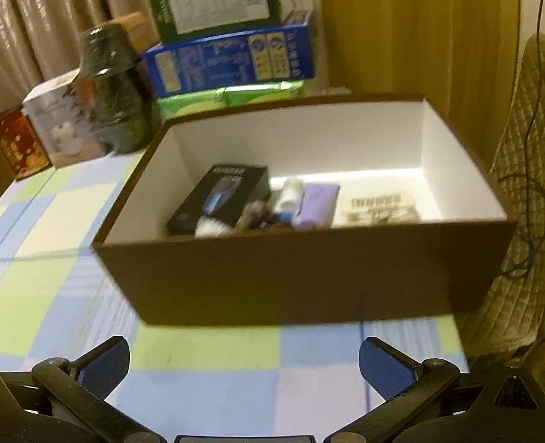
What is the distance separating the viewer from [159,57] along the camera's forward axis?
0.534 meters

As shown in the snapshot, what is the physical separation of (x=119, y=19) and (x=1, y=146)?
386 mm

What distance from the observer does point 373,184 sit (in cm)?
46.0

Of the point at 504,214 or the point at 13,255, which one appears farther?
the point at 13,255

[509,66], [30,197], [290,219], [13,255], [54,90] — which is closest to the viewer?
[290,219]

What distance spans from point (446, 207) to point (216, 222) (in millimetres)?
263

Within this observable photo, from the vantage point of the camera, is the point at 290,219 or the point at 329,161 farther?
the point at 329,161

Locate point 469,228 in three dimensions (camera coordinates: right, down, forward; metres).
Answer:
(0.142, 0.002, 0.227)

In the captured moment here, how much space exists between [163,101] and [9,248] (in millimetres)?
383

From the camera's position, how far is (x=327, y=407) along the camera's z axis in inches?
9.92

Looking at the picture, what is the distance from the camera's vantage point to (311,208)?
0.401 meters

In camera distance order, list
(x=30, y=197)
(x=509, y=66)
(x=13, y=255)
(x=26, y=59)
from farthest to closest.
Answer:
(x=26, y=59), (x=509, y=66), (x=30, y=197), (x=13, y=255)

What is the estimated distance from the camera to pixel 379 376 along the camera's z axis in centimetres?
11.2

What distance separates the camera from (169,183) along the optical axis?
1.426 feet

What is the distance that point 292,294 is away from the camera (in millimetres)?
285

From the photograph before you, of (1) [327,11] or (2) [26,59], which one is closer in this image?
(1) [327,11]

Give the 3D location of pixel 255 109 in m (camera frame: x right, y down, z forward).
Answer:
(-0.020, -0.143, 0.434)

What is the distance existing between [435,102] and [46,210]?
2.890ft

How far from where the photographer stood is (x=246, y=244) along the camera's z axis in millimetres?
251

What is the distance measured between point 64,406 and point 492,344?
0.749 metres

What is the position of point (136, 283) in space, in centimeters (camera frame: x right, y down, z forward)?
(-11.9, 5.4, 29.0)

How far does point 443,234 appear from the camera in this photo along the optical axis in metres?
0.232

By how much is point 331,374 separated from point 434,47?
2.425 ft
